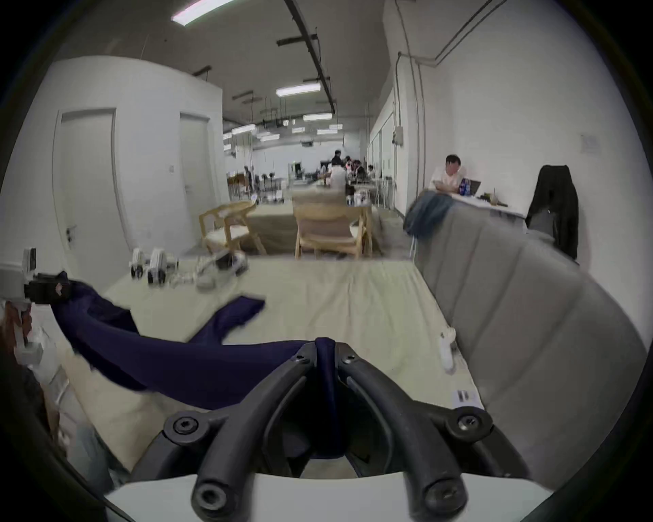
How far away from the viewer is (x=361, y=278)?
844 millimetres

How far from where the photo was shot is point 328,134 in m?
6.314

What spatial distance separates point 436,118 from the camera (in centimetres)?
237.5

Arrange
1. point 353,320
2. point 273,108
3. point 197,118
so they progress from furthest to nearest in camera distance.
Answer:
point 273,108, point 197,118, point 353,320

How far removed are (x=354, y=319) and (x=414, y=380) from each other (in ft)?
0.906

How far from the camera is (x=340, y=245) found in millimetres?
1387

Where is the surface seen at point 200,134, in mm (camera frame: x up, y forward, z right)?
(2251, 2438, -2218)

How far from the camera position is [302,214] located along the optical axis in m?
1.273

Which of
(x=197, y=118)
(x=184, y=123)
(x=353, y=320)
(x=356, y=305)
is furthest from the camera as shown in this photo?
(x=197, y=118)

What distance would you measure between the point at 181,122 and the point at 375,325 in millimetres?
3656

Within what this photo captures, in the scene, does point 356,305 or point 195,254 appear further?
point 195,254

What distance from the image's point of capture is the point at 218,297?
728 millimetres

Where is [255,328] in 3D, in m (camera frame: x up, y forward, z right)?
(-0.217, 0.576, -0.228)

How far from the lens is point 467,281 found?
0.448 meters

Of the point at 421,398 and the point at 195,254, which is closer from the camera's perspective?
the point at 421,398

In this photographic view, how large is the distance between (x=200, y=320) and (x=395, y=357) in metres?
0.663

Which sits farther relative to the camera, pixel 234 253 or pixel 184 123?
pixel 184 123

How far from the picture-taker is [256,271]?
93.4cm

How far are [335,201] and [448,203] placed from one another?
0.729 m

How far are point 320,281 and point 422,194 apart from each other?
58.6 cm

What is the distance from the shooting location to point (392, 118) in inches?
135.69

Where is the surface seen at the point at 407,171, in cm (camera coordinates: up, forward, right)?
(161.7, 304.3, 145.0)

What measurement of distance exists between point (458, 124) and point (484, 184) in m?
1.137
